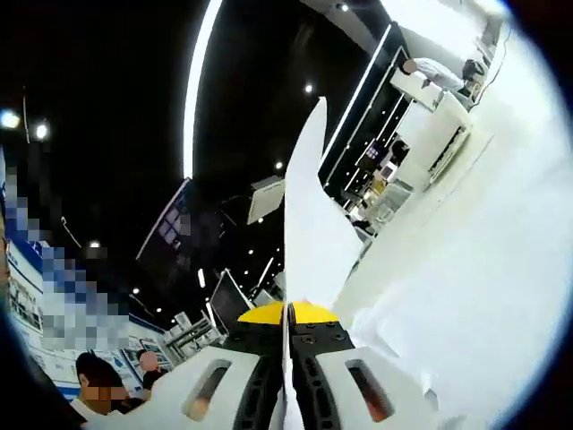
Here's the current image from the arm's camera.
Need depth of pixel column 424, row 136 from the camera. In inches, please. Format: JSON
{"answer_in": 19.8}

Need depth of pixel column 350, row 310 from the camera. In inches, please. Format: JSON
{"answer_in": 15.1}

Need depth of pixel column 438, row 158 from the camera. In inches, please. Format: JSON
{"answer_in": 20.6}

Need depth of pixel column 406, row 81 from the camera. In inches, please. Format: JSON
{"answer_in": 130.7}

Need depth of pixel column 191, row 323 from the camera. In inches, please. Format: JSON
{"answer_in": 146.4}

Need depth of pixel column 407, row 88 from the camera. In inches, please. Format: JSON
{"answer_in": 134.3}

